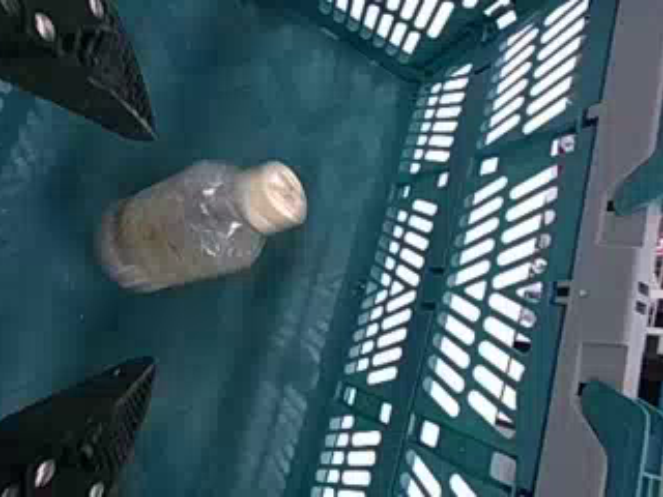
### How far is the point at column 15, row 179 from the point at column 54, row 382 in mm?
135 mm

### Estimate how far from the lens the point at column 342, row 404 is. Give it in mm.
348 mm

### The point at column 448, row 311 or the point at column 392, row 218, which one's closer?
The point at column 448, row 311

### How far does the point at column 54, row 382 lie from the point of view of this shot in mm?
295 mm

### Which is the closer of the two, the point at column 282, row 367 or the point at column 477, row 278?
The point at column 477, row 278

### Tell me the distance from the camera to the point at column 15, row 179. Give it in mm.
289 mm

### What distance separates the point at column 477, row 278 from the point at column 448, row 311 in mm?
29 mm

### Kindly provide the distance between the point at column 282, row 367 and the point at column 392, row 218. Give it in mm.
152 mm

